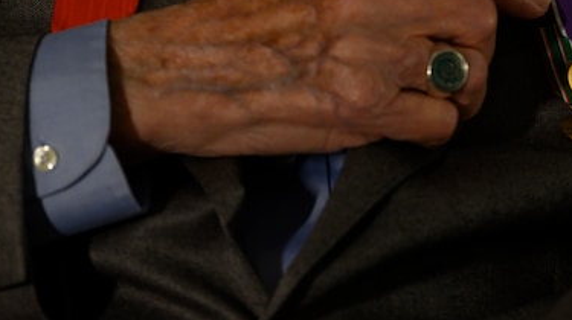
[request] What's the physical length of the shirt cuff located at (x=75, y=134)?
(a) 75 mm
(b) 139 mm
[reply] a
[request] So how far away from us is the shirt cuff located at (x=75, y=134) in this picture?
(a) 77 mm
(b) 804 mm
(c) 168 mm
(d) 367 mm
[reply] b
